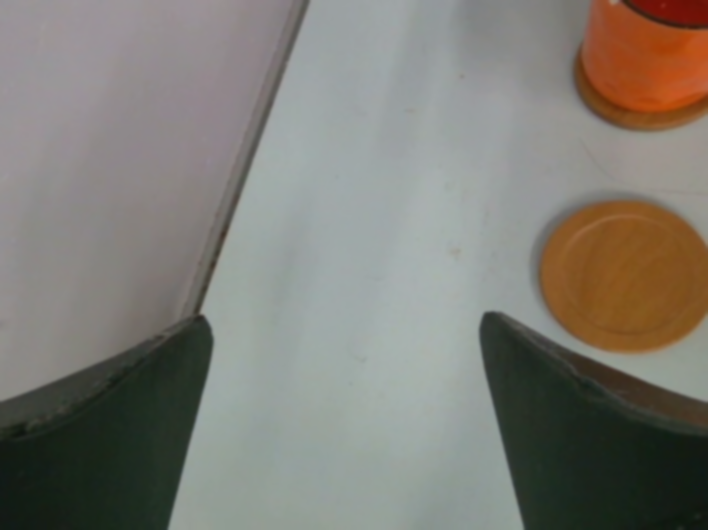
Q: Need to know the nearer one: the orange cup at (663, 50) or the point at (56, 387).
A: The point at (56, 387)
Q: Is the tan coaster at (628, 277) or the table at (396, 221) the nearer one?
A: The tan coaster
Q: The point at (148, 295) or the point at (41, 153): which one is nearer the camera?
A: The point at (41, 153)
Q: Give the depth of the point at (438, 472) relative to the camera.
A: ~283 mm
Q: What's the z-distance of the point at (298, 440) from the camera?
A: ~312 mm
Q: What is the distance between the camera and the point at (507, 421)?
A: ~126 mm
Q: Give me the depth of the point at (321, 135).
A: ~358 mm
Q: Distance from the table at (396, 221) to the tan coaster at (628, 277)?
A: ~144 mm
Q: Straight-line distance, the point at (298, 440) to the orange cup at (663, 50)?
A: ~299 mm
